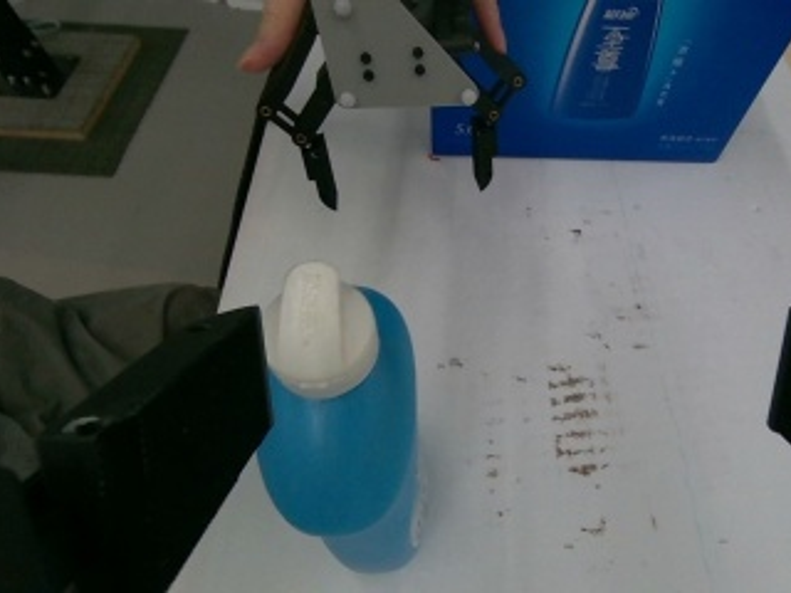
(1) Which side of the photo, top or bottom, should a crop start from so that the white cap at (317,319) disappears before the close blue bottle at (339,443)?
Solution: top
(2) When a scanner sweeps this picture from top to bottom, does it reach the close blue bottle at (339,443) later than the white cap at (317,319)?
Solution: yes
